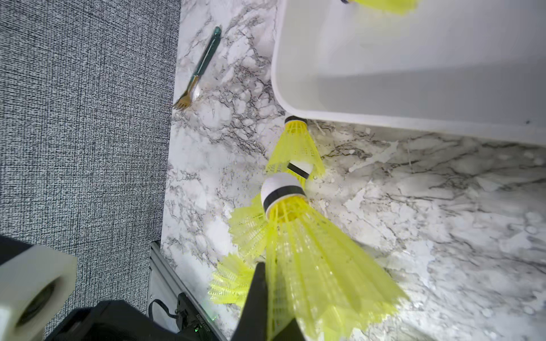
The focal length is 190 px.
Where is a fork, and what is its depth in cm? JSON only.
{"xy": [182, 103], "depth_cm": 43.7}
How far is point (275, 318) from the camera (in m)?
0.06
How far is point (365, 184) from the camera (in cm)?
18.6
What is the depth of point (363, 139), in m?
0.19
